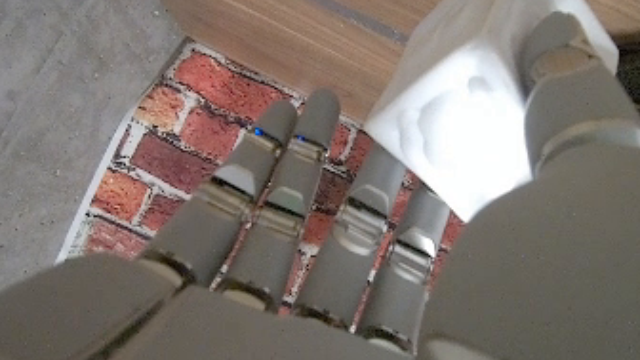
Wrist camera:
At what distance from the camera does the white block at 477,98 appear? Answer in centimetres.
11.2 centimetres
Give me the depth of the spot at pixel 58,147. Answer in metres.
0.567 metres
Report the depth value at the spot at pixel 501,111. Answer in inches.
4.3 inches
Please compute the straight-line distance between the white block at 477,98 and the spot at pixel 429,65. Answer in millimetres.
16 millimetres
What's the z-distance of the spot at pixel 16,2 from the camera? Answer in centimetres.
45.7 centimetres
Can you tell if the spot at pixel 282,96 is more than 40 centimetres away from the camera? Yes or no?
yes
